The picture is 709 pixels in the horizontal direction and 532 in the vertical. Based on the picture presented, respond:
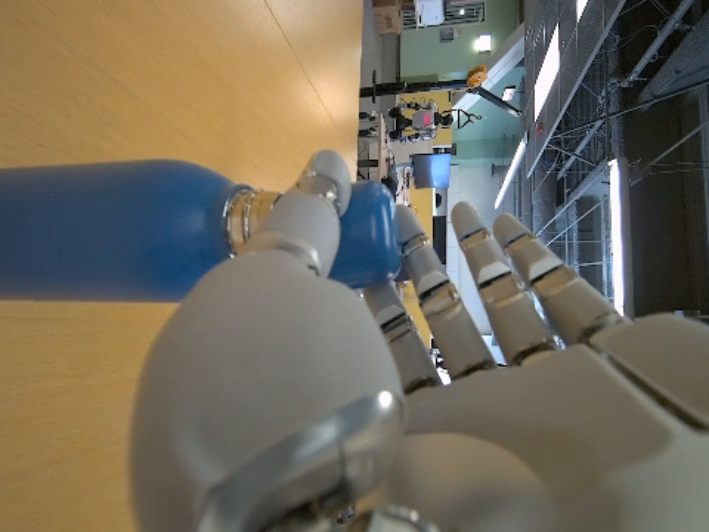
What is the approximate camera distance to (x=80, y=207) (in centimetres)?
16.5

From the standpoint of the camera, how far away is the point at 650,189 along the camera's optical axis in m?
3.68

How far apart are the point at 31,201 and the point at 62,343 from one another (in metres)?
0.18

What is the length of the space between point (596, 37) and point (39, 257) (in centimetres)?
471.3

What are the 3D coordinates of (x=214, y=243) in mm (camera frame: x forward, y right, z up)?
(158, -62, 9)

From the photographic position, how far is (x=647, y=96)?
381.4 cm

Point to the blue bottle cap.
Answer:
[362,234]

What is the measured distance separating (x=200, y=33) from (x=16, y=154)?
280 millimetres

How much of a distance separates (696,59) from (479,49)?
10.725ft

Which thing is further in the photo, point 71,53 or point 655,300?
point 655,300

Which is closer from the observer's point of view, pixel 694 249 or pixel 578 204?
pixel 694 249

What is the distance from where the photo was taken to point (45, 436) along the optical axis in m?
0.28

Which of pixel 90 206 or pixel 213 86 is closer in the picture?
pixel 90 206

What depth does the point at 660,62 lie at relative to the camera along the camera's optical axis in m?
3.70

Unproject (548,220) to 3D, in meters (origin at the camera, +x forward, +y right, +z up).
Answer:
(5.291, 3.330, 0.703)

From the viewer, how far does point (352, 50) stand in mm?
1156

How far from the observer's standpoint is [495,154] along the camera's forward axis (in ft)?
17.85

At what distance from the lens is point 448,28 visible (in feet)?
19.18
